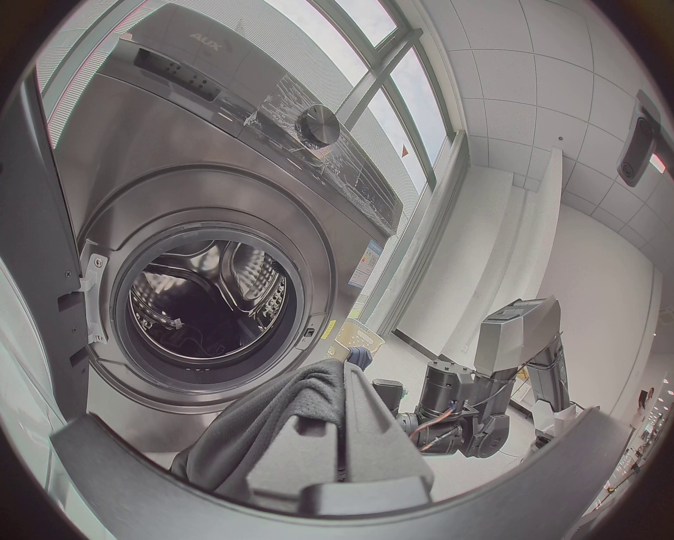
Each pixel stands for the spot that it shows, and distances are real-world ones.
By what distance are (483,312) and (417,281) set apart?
99.0 centimetres

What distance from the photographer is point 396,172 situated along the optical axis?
1545 millimetres

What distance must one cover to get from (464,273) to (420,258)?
0.73 meters

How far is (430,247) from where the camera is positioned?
2095mm

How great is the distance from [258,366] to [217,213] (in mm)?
304

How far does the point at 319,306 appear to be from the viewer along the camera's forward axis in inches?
14.91

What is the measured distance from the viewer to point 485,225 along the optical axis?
200.2 centimetres

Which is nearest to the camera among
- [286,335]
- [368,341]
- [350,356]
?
[286,335]

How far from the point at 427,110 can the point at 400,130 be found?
0.65 m

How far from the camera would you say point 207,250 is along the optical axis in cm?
42.3

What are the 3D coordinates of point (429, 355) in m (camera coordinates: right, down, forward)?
(1.194, 1.124, 2.089)

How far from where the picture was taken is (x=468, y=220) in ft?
7.02

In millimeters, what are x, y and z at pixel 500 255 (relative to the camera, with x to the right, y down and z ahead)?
(2158, -179, 1911)

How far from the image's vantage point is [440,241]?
2.29 meters

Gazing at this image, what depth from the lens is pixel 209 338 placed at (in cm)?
35.5

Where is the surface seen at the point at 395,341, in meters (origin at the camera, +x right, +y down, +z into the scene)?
(0.736, 0.922, 2.180)

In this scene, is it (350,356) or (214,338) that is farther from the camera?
(350,356)

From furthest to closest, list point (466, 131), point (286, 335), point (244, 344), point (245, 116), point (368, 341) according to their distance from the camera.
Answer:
point (466, 131)
point (368, 341)
point (244, 344)
point (286, 335)
point (245, 116)

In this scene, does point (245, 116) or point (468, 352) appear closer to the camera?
point (245, 116)

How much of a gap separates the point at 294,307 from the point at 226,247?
0.928 ft

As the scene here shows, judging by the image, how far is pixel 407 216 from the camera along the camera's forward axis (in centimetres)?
198.4

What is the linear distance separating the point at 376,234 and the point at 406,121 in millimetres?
1606
